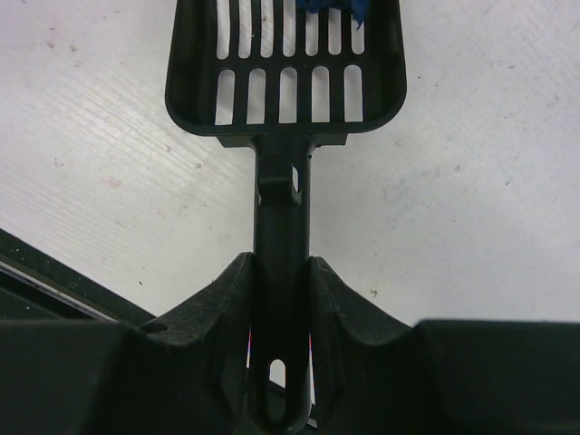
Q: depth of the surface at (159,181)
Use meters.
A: Somewhere near 0.22 m.
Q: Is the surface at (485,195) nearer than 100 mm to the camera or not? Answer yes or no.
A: No
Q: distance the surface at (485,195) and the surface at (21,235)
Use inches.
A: About 12 in.
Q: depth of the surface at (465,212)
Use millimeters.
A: Around 238 mm.
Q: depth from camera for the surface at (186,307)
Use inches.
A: Close to 3 in.
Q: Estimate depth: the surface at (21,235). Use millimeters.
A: Close to 220 mm.
